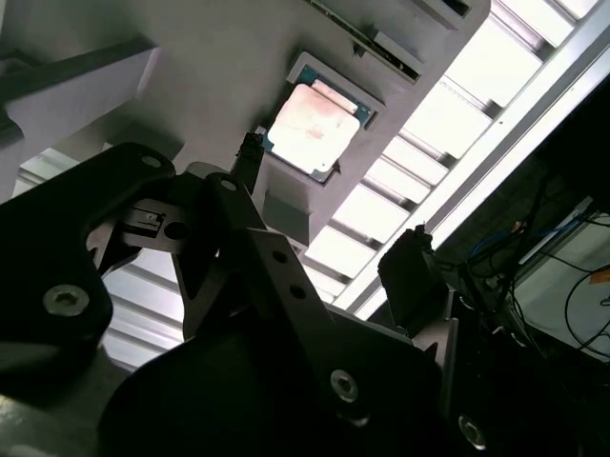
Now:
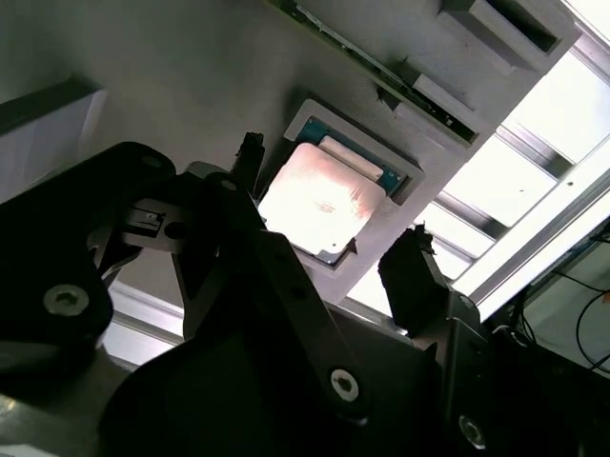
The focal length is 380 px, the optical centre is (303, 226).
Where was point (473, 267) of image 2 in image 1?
[432, 193]
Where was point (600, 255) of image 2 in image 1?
[587, 236]
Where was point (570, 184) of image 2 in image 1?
[501, 123]
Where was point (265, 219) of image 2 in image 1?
[273, 145]
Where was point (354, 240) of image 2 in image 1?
[338, 162]
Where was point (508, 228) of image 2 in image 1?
[457, 160]
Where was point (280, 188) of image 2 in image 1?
[283, 118]
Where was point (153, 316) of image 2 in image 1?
hidden
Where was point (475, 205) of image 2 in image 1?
[432, 142]
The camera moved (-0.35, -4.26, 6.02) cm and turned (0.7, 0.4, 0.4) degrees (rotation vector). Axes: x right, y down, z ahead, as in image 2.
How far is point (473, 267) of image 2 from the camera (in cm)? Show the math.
Same point in image 1: (432, 193)
Lens distortion: small
With the camera's turn undone = (432, 193) rotated by (-0.7, -0.4, -0.4) degrees = (429, 197)
Parallax in y = 197 - 267 = -70 px
Pixels from centre = 197 - 226 = -29 px
Depth = (focal length * move down - pixels from centre * move ahead) / parallax = (380 * (-4.26) - (-29) * 6.02) / (-70) = (-1618.8 - (-174.58)) / (-70) = -1444.22 / (-70) = 20.6 cm
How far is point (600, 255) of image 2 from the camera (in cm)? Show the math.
Same point in image 1: (587, 236)
Lens distortion: small
With the camera's turn undone = (587, 236) rotated by (-0.7, -0.4, -0.4) degrees = (583, 239)
Parallax in x = 583 - 600 = -17 px
Pixels from centre = 583 - 303 = 280 px
Depth = (focal length * move right - pixels from centre * move ahead) / parallax = (380 * (-0.35) - 280 * 6.02) / (-17) = (-133 - 1685.6) / (-17) = -1818.6 / (-17) = 107.0 cm
